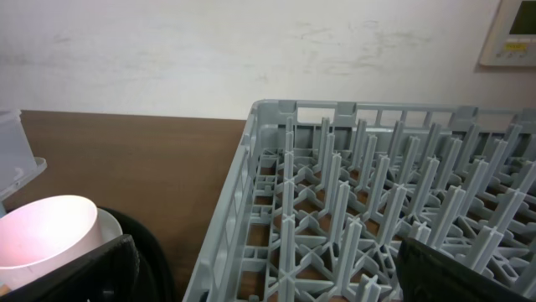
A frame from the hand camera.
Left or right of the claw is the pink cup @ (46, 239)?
Left.
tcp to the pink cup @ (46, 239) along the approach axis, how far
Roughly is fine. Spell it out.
Four inches.
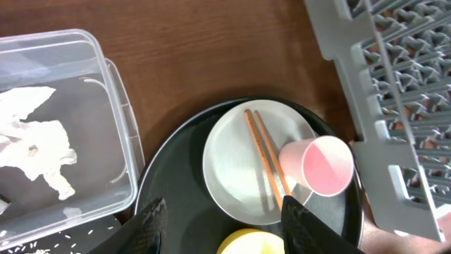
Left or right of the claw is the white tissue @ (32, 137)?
Left.
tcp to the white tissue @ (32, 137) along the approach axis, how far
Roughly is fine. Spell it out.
Six inches.
